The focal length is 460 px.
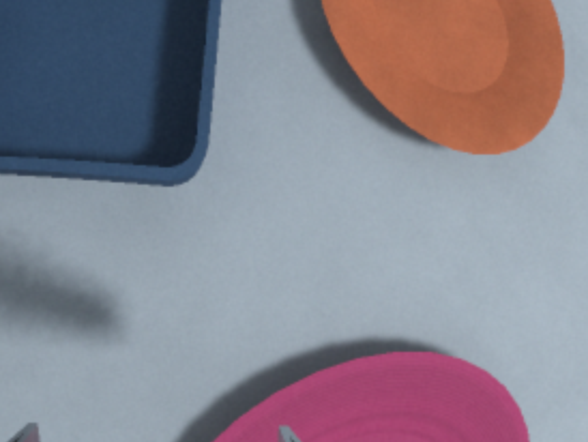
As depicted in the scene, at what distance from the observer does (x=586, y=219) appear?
26.0 cm

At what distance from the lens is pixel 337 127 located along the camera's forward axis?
21.7 centimetres

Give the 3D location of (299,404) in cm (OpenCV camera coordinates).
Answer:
(0.5, 8.2, 19.9)

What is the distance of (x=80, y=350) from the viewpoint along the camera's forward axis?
18.8cm

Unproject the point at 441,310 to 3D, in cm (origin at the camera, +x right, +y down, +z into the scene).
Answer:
(7.8, 4.4, 23.2)

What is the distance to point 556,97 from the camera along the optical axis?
231mm

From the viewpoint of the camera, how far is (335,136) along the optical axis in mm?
216

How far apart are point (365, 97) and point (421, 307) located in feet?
0.349

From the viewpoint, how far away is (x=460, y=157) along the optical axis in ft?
0.767

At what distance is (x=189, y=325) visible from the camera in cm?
20.0

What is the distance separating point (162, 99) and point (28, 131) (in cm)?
6.2

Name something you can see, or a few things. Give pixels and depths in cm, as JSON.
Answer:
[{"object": "tray", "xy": [76, 39], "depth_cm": 18.4}]

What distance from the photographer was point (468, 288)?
236 mm
